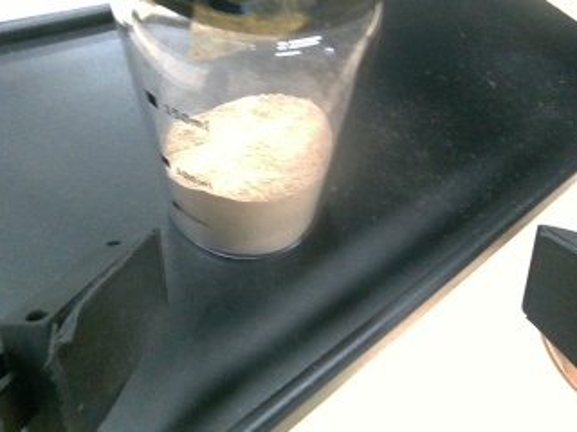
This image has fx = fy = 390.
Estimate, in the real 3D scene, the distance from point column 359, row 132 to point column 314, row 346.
Around 101 mm

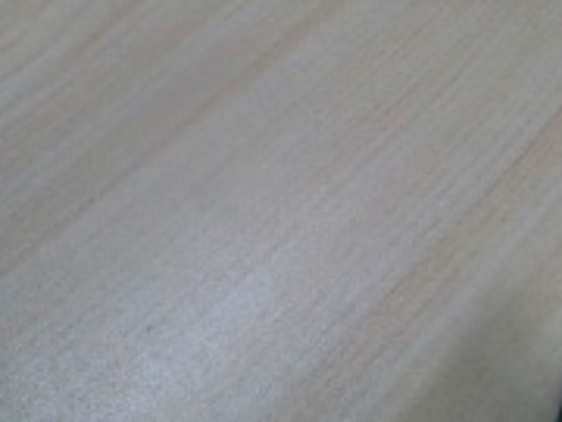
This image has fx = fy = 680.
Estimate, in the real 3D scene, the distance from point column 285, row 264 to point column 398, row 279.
Around 19 mm

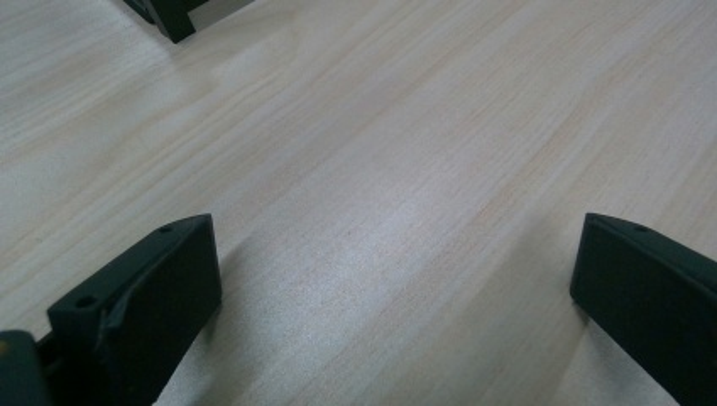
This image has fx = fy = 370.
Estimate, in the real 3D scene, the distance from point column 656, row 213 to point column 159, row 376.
Around 137 mm

